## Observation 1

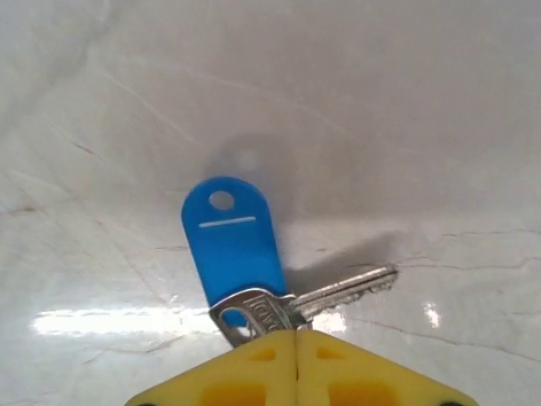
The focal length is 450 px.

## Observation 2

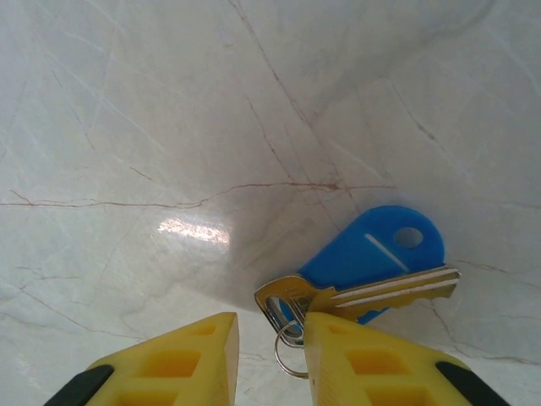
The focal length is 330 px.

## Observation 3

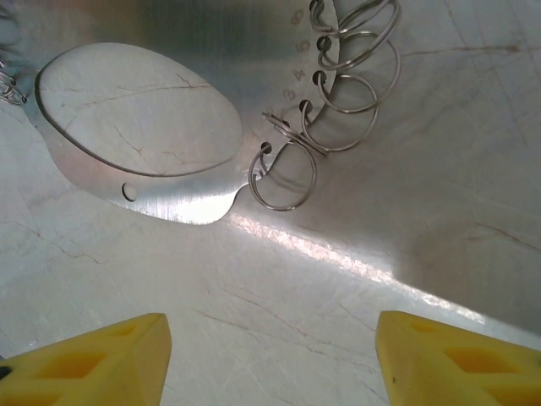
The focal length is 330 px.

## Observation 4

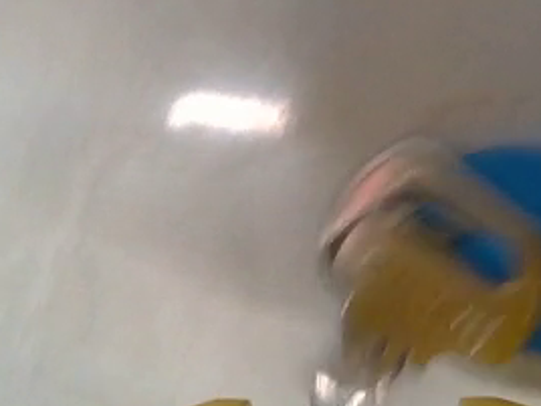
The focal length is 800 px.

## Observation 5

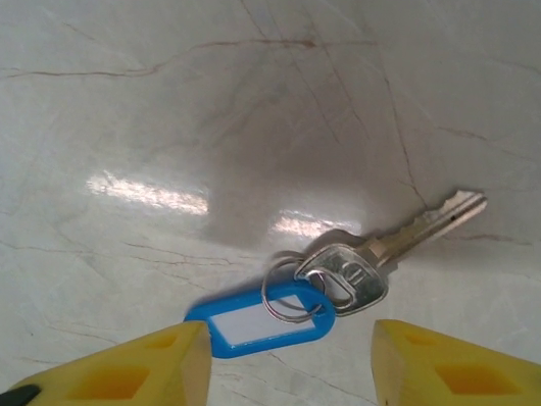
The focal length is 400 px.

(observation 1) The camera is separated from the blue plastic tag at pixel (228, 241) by 11.7 centimetres.
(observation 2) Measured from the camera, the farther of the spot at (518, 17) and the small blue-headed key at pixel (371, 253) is the small blue-headed key at pixel (371, 253).
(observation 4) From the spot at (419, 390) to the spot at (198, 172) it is 4.1 centimetres.
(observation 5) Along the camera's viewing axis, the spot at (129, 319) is 13.0 centimetres out.
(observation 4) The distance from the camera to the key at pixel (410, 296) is 8.8 centimetres.
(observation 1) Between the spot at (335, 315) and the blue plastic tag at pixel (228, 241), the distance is 4.0 centimetres.
